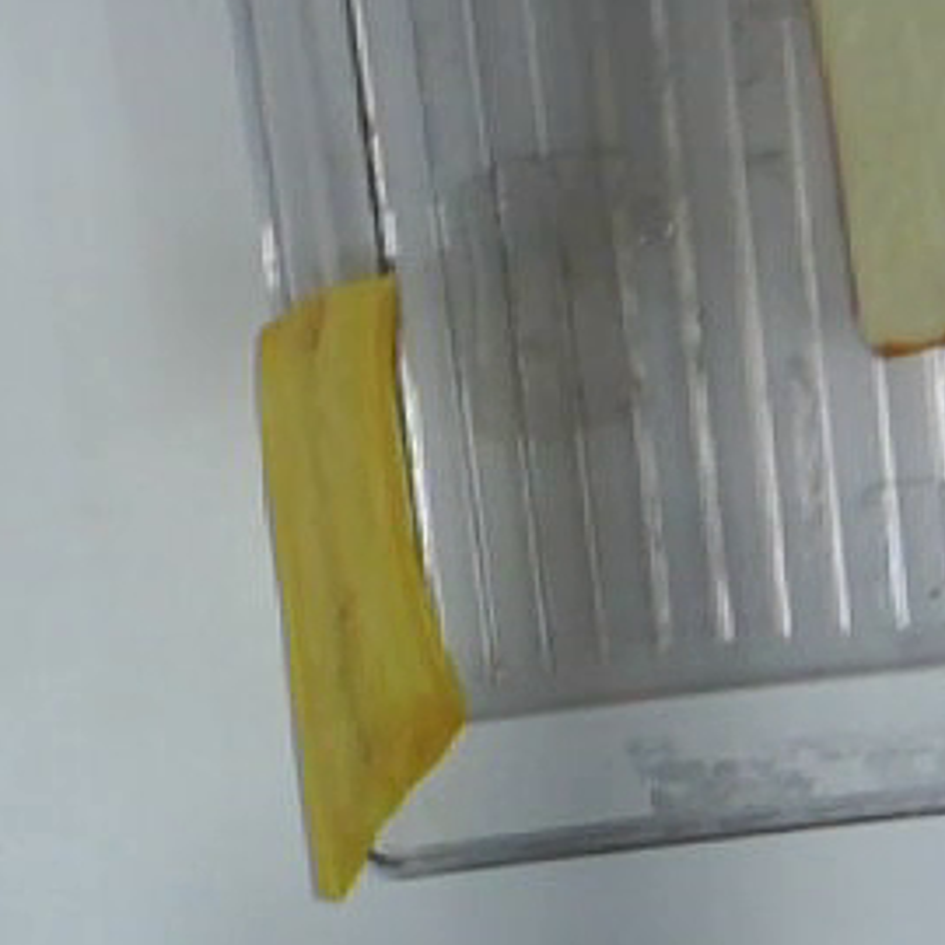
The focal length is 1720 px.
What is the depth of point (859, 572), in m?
0.325
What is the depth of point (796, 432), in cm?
32.1
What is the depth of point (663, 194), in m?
0.316
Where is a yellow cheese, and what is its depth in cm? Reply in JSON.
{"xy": [379, 708], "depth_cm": 28.5}
